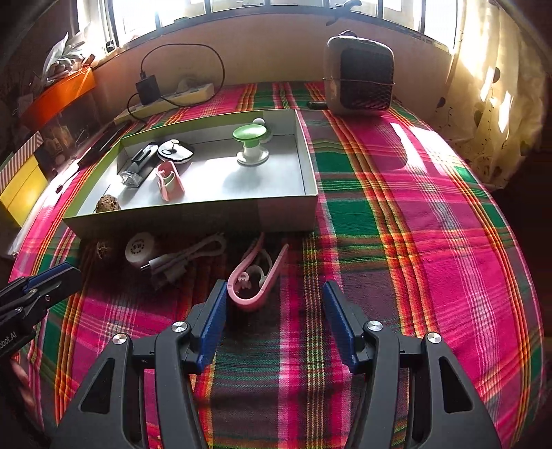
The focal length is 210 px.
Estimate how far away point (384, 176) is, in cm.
19.1
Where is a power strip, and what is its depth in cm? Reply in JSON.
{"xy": [200, 94], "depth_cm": 35.3}
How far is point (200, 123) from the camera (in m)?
0.219
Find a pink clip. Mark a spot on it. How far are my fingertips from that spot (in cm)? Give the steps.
Where the fingertips would meet: at (276, 290), depth ≈ 12.9 cm
Pink clip: at (238, 281), depth ≈ 12.1 cm
Forward = object depth − fingertip depth = 12.1 − 12.9 = -0.8 cm
Right of the fingertips ≈ -2.2 cm
Down from the fingertips ≈ -0.8 cm
Distance = √(forward² + right² + down²) = √((-0.8)² + (-2.2)² + (-0.8)²) = 2.5 cm
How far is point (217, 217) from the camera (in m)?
0.138
